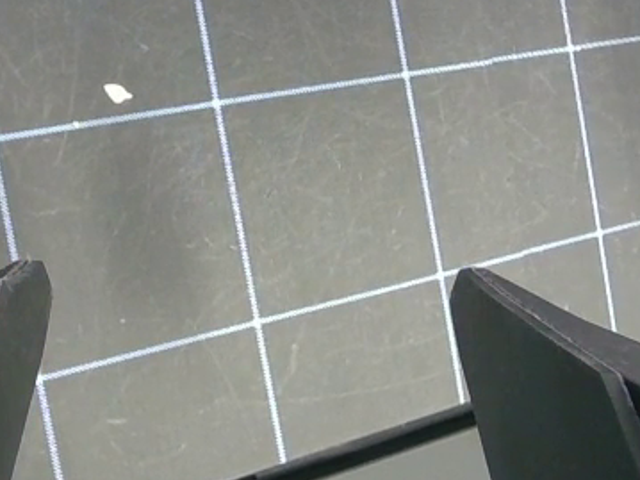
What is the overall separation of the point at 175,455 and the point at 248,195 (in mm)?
128

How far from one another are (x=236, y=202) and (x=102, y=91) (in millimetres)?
81

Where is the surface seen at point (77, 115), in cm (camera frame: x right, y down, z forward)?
(-11.0, -5.7, 30.7)

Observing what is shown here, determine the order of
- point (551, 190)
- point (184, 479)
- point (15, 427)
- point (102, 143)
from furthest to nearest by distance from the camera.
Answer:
1. point (551, 190)
2. point (184, 479)
3. point (102, 143)
4. point (15, 427)

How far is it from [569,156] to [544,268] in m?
0.066

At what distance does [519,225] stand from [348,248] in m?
0.105

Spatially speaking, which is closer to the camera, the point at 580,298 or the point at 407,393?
the point at 407,393

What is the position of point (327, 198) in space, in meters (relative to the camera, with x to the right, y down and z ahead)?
(0.003, -0.021, 0.355)

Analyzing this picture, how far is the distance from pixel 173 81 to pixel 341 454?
0.204 m

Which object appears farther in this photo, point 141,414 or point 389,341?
point 389,341

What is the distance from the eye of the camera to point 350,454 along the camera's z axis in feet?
1.200

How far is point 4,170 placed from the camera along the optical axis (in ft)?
0.974

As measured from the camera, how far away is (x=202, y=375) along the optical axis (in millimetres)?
335

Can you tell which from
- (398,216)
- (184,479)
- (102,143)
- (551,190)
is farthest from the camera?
(551,190)

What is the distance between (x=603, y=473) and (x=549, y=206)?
0.333 metres

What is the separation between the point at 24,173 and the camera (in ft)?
0.984

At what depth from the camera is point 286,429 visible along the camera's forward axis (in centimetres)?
35.2

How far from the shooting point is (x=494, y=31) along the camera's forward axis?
388 millimetres

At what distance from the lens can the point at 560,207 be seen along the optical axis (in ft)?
1.343

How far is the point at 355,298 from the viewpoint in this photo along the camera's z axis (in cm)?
36.3

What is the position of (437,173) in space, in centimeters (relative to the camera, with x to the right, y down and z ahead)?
(6.2, -3.6, 37.8)

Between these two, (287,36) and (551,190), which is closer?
(287,36)

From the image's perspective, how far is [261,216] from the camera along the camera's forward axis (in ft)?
1.123
